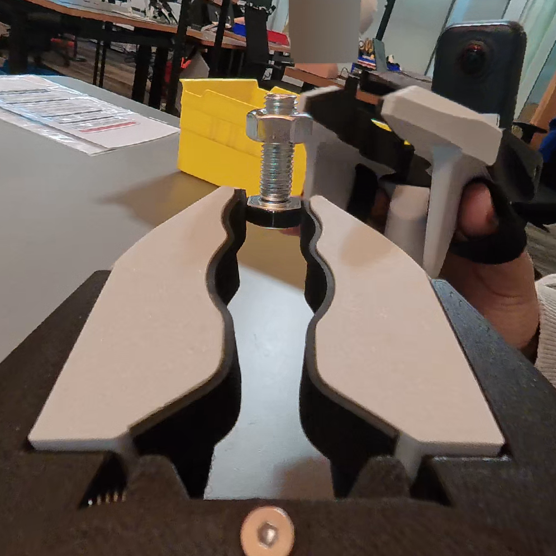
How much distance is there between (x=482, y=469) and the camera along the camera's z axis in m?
0.064

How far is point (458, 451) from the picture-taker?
0.066m

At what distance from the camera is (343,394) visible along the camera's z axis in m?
0.072

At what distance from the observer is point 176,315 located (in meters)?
0.085

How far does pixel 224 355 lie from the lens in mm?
78

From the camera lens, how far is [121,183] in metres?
0.454

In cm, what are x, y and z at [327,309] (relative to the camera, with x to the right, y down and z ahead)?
(0.9, 0.5, 8.7)

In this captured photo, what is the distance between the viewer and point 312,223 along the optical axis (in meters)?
0.112

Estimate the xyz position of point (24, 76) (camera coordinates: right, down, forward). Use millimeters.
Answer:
(-415, -333, 698)

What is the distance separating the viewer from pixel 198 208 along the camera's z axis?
116mm

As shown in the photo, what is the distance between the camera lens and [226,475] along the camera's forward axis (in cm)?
21.5
